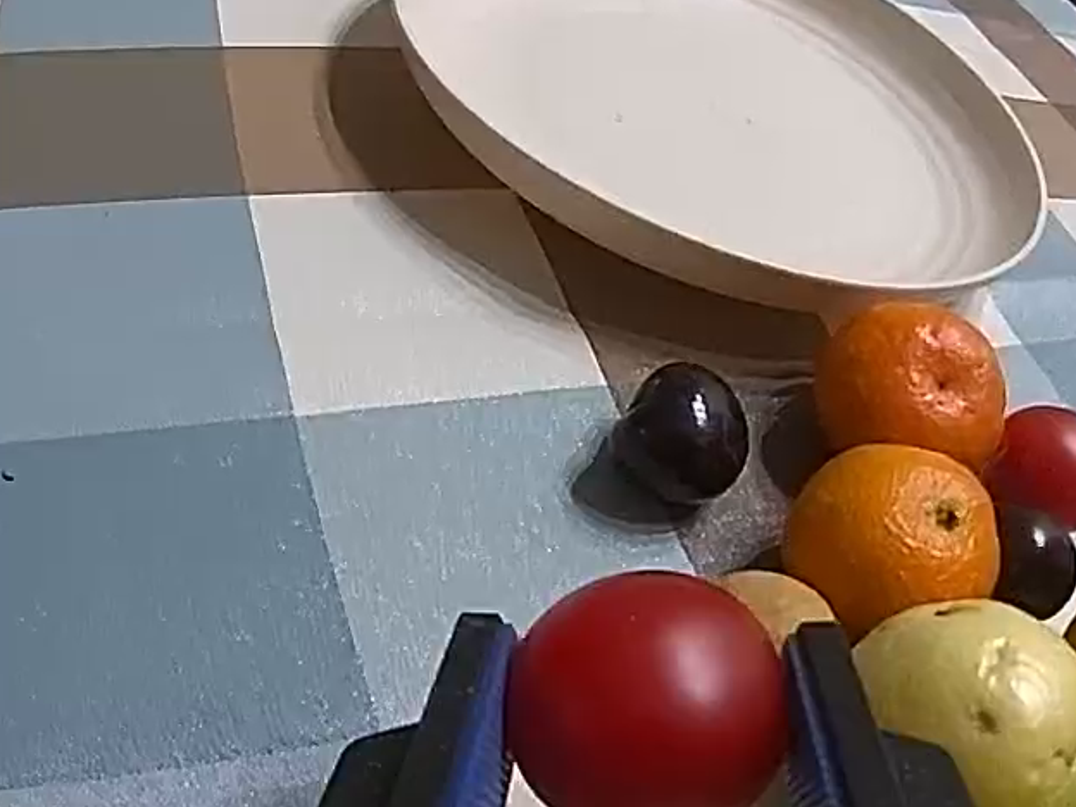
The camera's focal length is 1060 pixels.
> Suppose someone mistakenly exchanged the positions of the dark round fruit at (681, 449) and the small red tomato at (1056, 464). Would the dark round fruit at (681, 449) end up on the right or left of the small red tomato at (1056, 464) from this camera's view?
Right.
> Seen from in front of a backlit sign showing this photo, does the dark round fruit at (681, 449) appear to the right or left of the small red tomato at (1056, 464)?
Left.
